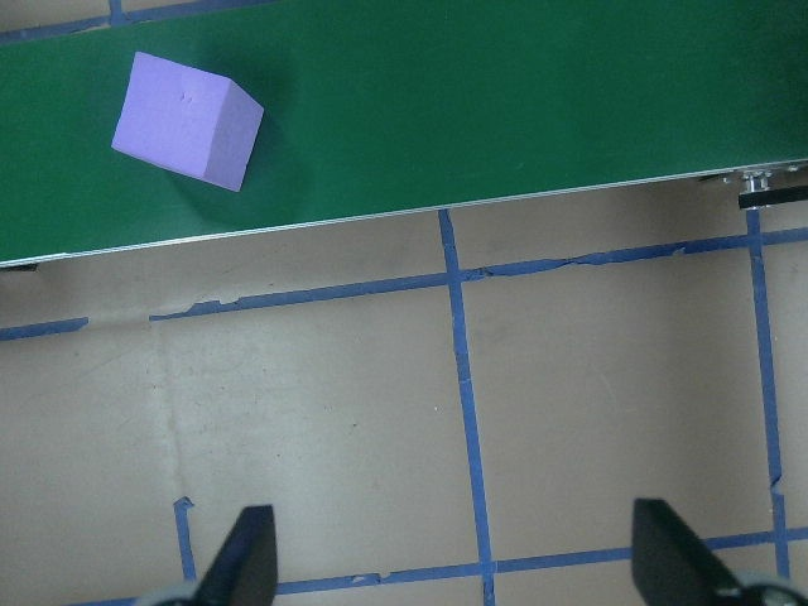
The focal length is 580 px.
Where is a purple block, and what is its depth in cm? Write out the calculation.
Location: (187, 119)
Endpoints: (171, 172), (203, 71)
Span in pixels = √((203 − 171)² + (172 − 71)²) = 106 px
Actual span ≈ 6.3 cm
Depth = focal length × actual span / span in pixels = 580 × 6.3 / 106 = 34.5 cm
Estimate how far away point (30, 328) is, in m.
0.491
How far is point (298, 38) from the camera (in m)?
0.401
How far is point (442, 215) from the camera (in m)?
0.474
